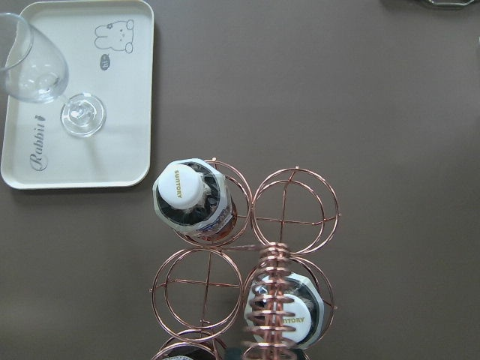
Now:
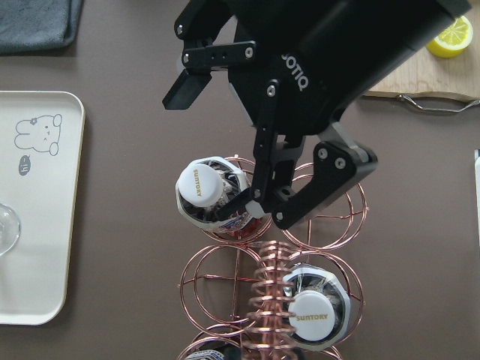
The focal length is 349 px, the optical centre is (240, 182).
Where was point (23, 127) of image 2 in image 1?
[101, 31]
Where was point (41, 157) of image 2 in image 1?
[119, 54]
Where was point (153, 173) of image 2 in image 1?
[215, 65]
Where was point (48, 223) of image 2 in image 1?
[129, 107]
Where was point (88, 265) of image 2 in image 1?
[166, 140]
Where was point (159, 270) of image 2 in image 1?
[226, 142]
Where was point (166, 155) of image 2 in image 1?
[226, 51]
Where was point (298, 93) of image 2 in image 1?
out of view
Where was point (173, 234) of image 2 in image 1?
[236, 113]
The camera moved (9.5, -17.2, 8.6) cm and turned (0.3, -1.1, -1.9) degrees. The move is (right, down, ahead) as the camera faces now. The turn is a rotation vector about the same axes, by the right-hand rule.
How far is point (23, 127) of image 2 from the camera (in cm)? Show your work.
Same point in image 1: (101, 31)
Lens distortion: small
With the camera's turn undone = (101, 31) rotated by (-0.3, 1.1, 1.9) degrees = (114, 30)
Shift in y = 30 − 127 = -97 px
Pixels from centre = 30 − 182 = -152 px
Depth = (focal length × move down − pixels from centre × move ahead) / shift = (349 × (-17.2) − (-152) × 8.6) / (-97) = (-6002.8 − (-1307.2)) / (-97) = -4695.6 / (-97) = 48.4 cm
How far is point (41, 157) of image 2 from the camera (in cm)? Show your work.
Same point in image 1: (119, 54)
Lens distortion: small
With the camera's turn undone = (119, 54) rotated by (-0.3, 1.1, 1.9) degrees = (131, 53)
Shift in y = 53 − 157 = -104 px
Pixels from centre = 53 − 182 = -129 px
Depth = (focal length × move down − pixels from centre × move ahead) / shift = (349 × (-17.2) − (-129) × 8.6) / (-104) = (-6002.8 − (-1109.4)) / (-104) = -4893.4 / (-104) = 47.1 cm
